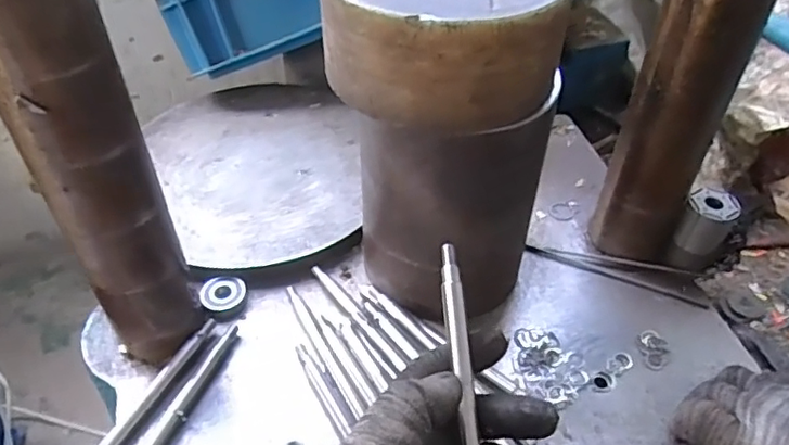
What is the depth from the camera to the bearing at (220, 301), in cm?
49.8
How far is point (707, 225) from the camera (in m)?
0.491
